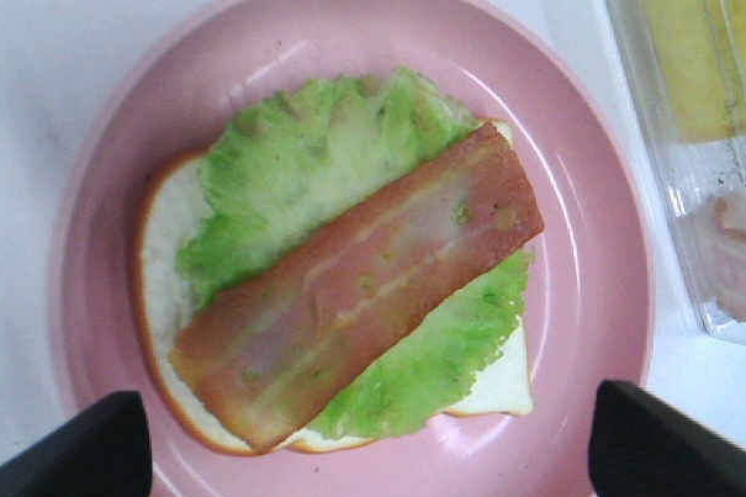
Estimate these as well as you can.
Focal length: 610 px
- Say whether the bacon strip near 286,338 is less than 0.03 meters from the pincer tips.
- No
